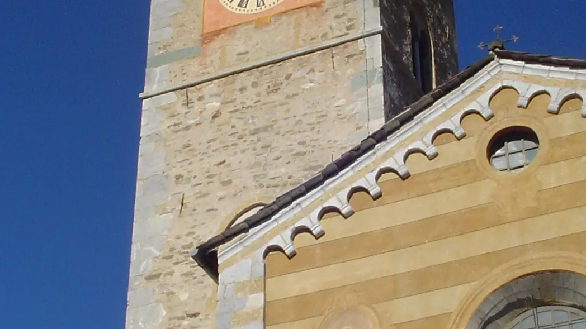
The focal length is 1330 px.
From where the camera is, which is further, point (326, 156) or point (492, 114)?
point (326, 156)

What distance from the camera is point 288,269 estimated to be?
13528 mm

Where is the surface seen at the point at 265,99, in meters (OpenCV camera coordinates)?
(-0.43, -1.03, 20.93)

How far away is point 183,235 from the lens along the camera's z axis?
20042 millimetres

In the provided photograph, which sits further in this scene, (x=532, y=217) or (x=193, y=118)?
(x=193, y=118)

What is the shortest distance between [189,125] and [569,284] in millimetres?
10053

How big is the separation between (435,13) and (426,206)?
11814 mm

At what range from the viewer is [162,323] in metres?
19.3

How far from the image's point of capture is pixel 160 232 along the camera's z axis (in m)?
20.3

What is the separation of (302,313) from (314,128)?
736 centimetres

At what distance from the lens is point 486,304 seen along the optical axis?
12.4 meters

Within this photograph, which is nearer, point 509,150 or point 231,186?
point 509,150

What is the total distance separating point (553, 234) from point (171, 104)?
34.0 feet

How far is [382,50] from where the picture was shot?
67.4 feet

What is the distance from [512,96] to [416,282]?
2.22 m

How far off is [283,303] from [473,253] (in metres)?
1.99

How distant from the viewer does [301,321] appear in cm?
1311

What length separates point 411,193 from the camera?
43.8ft

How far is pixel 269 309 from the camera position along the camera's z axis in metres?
13.3

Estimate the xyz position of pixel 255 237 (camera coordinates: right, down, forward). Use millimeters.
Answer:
(-387, 756, 13883)

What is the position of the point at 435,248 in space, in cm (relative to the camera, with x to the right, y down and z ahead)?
(138, 82, 1289)
